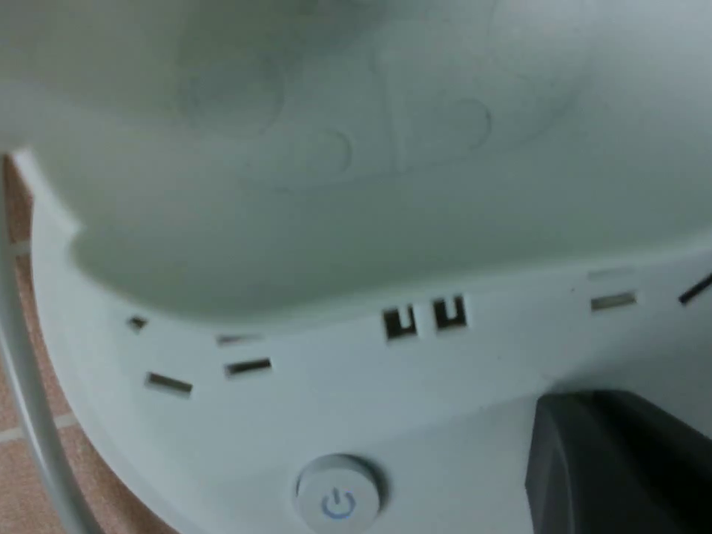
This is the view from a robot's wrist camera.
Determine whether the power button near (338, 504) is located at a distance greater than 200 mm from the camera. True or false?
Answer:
False
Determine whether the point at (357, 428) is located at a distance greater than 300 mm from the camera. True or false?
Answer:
False
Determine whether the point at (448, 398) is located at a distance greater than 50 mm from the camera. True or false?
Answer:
True
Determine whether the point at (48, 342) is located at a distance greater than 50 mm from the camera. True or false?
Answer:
True
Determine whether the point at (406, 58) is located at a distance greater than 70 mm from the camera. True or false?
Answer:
True
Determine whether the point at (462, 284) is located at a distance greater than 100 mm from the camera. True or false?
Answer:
False
